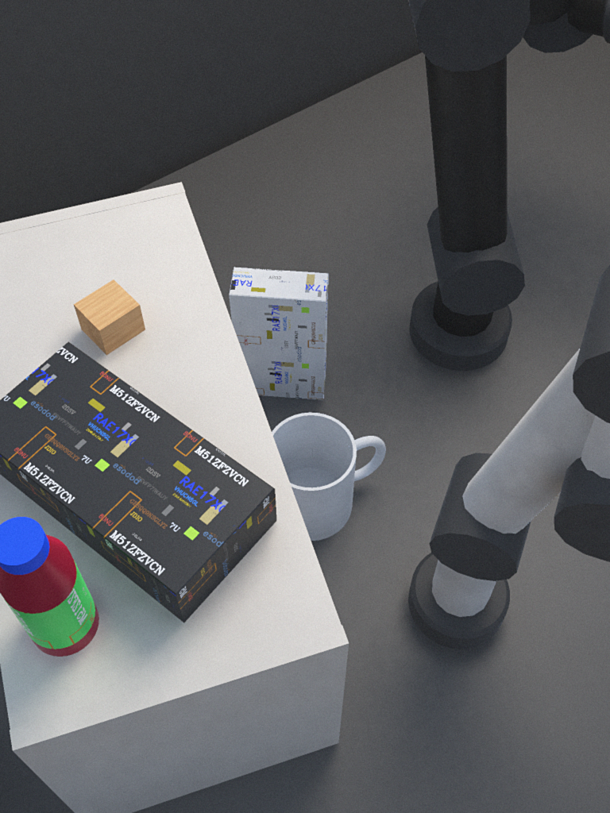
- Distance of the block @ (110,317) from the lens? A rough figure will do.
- 75 centimeters
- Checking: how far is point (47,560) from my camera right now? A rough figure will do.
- 55 centimeters
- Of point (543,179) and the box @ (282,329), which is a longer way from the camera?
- Point (543,179)
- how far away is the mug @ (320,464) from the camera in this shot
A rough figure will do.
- 99 centimeters
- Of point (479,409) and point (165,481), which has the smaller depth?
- Point (165,481)
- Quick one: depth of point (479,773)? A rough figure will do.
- 83 centimeters
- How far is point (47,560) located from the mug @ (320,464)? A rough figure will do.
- 47 centimeters
